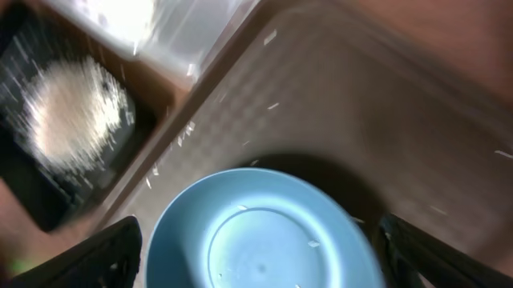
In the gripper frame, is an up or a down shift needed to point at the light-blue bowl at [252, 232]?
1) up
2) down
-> 2
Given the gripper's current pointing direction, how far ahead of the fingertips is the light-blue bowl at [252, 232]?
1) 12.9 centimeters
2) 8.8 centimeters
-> 1
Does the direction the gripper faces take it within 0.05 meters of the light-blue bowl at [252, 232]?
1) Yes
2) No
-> 2
